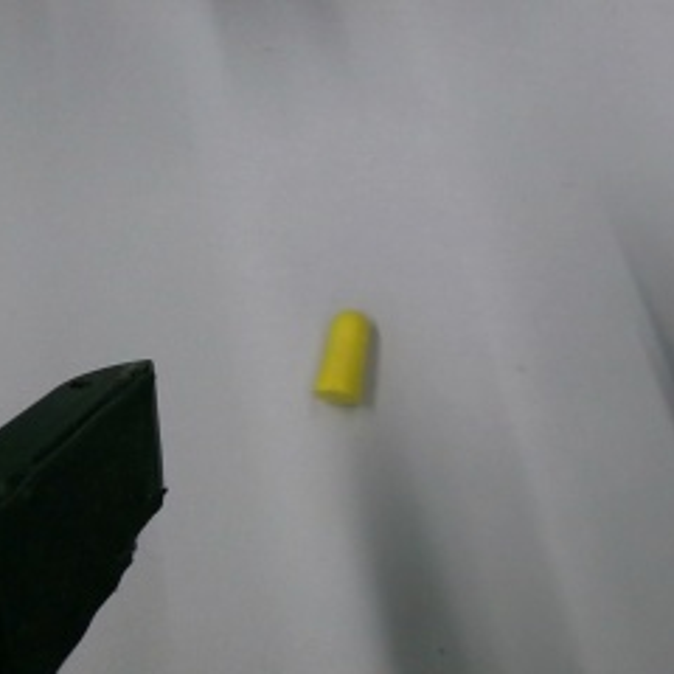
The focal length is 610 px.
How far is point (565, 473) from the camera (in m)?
0.156
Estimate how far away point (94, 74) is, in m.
0.205
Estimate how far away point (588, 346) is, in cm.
16.7
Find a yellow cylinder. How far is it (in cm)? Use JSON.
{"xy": [344, 358], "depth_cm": 15.7}
